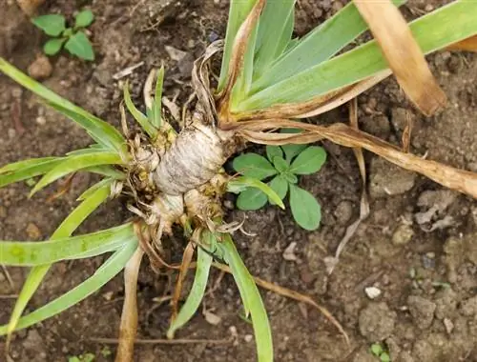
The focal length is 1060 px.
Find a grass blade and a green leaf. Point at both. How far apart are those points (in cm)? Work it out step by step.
Grass blade: at (58, 232), depth: about 64.2 cm
Green leaf: at (194, 292), depth: about 67.0 cm
Gap across the image: about 9.0 cm
Depth gap = 67.0 - 64.2 = 2.8 cm
Straight-line distance = sqrt(gap across the image^2 + depth gap^2) = sqrt(9.0^2 + 2.8^2) = 9.4 cm
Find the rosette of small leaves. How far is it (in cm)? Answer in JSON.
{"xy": [282, 179], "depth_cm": 72.0}
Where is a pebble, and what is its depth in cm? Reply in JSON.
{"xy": [377, 322], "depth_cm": 73.5}
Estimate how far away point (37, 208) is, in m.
0.75
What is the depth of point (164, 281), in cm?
74.3
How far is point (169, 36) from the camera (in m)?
0.75
